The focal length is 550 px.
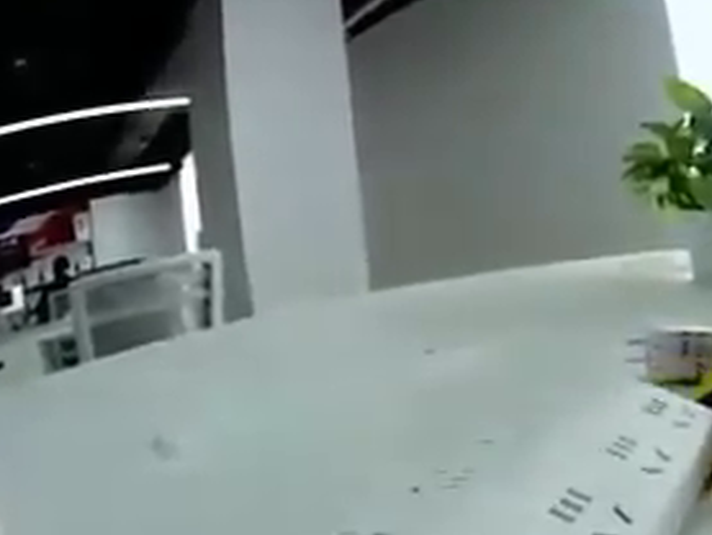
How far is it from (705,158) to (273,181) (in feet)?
7.014

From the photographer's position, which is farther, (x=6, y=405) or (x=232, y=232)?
(x=232, y=232)

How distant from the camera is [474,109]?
2888mm

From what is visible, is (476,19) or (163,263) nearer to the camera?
(163,263)

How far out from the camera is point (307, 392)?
386 millimetres

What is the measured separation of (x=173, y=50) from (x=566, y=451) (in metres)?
3.554

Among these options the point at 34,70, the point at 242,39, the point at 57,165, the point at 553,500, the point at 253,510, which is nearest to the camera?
the point at 553,500

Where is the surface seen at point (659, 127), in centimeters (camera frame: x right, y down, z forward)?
(51.9, -28.2, 84.7)

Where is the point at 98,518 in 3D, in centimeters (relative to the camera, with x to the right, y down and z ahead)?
(-12.9, 11.2, 22.3)

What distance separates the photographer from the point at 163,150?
482.7 cm

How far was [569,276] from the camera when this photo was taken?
0.948 meters

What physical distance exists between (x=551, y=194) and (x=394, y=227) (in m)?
1.165

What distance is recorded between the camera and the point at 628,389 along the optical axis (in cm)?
18.6

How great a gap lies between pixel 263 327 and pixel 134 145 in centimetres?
468.1

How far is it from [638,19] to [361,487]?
2603 millimetres

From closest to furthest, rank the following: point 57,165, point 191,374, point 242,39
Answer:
1. point 191,374
2. point 242,39
3. point 57,165

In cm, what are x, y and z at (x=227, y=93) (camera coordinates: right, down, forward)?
(-63.3, -87.8, 255.0)

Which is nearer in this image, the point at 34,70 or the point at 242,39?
the point at 242,39

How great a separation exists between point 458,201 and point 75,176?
364.7 centimetres

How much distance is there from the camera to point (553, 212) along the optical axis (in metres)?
2.556

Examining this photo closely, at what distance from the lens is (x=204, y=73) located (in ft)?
9.040

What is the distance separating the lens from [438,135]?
3109 mm

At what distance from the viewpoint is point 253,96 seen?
2599 millimetres
